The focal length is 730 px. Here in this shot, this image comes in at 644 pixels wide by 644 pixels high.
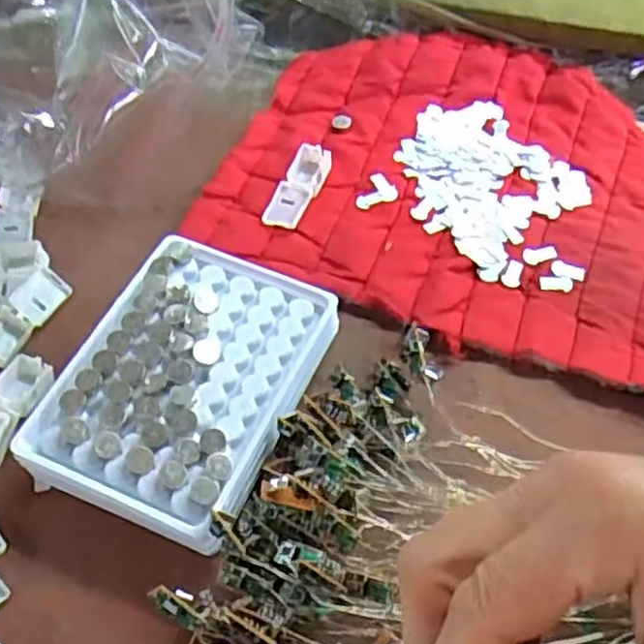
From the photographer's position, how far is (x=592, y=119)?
44.8 centimetres

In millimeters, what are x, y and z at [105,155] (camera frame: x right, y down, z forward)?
(-124, -95, 434)

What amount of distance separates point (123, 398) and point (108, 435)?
0.058 ft

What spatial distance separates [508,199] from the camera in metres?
0.411

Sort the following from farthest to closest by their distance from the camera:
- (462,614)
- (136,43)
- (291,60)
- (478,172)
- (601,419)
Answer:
(291,60)
(478,172)
(136,43)
(601,419)
(462,614)

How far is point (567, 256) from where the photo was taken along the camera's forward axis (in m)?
0.393

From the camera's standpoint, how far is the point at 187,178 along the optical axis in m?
0.439

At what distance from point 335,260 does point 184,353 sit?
0.335ft

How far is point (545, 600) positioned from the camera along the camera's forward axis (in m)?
0.163

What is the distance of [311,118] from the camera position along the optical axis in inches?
17.90

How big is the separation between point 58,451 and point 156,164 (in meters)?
0.197

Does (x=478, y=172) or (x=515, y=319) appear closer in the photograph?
(x=515, y=319)

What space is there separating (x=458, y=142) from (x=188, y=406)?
232 mm

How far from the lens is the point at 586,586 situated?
161 mm

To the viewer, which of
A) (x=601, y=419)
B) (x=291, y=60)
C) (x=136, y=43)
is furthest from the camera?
(x=291, y=60)

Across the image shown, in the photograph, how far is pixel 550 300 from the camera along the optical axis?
1.240 ft

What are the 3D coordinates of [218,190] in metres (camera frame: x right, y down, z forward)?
(-0.058, -0.073, 0.420)

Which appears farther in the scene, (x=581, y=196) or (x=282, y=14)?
(x=282, y=14)

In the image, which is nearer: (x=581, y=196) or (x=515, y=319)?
(x=515, y=319)

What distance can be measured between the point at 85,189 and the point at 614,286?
0.295 metres

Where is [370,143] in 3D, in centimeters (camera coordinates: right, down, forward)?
(2.9, -10.5, 44.4)

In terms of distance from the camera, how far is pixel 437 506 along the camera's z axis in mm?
287

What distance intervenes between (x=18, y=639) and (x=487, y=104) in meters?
0.376
